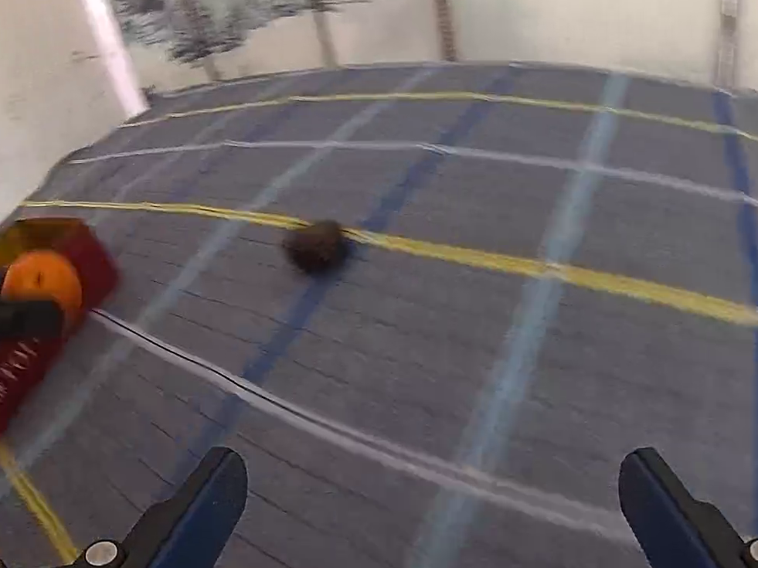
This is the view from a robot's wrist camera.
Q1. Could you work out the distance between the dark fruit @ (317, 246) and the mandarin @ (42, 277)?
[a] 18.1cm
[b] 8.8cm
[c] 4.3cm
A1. [a] 18.1cm

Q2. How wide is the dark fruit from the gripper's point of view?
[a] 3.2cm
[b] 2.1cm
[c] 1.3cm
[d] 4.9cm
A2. [a] 3.2cm

